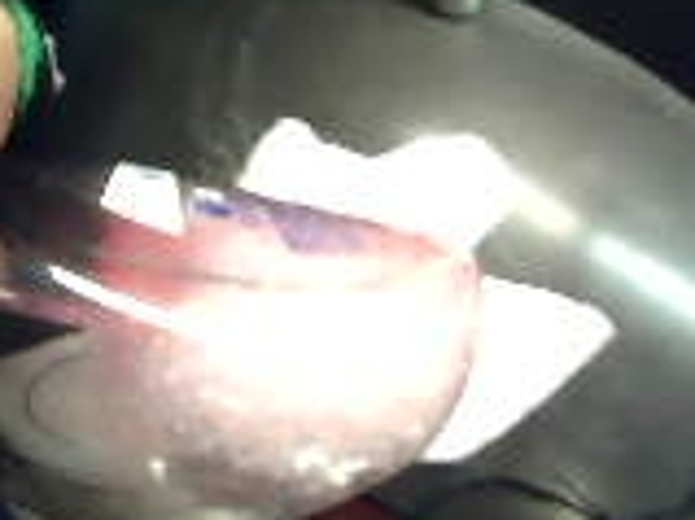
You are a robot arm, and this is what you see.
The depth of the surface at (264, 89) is 0.385 m.
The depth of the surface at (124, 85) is 0.444 m.
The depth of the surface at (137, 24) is 0.446 m.
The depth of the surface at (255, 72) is 0.388 m.
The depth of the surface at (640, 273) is 0.293 m.
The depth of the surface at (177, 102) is 0.414 m.
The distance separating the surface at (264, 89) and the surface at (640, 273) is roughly 0.511 m.
